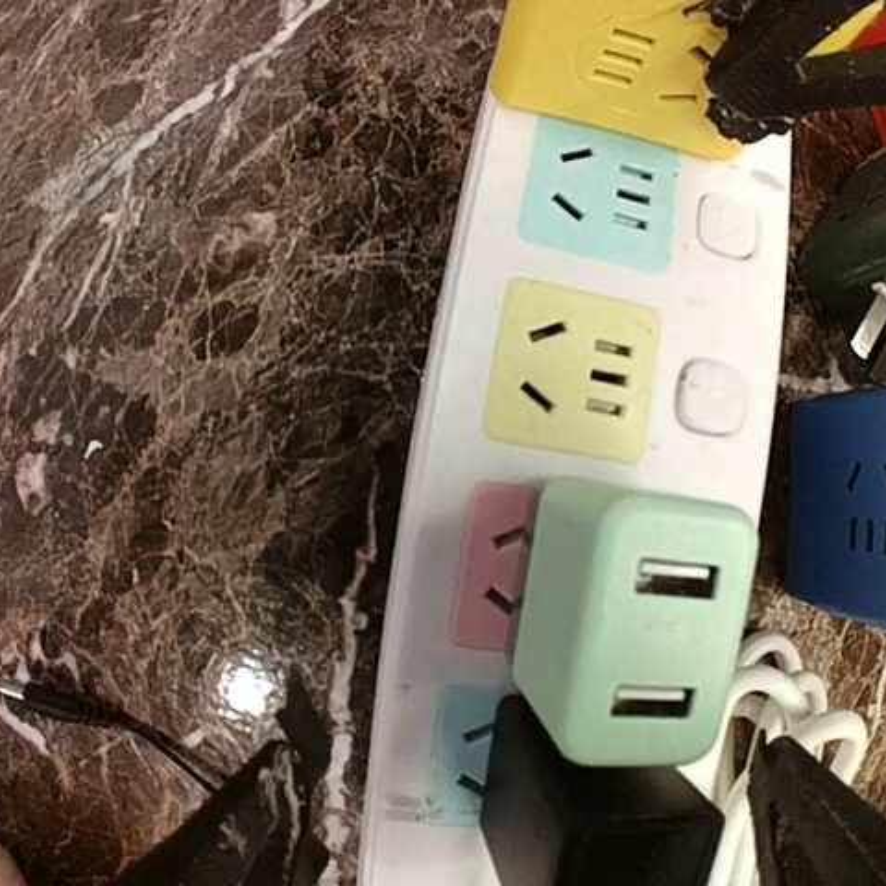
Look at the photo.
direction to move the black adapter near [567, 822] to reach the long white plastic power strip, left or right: right
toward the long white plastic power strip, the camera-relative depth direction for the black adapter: farther
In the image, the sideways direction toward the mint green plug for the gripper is right.
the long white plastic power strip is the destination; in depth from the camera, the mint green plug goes farther
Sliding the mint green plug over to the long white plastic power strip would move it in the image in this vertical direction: up.
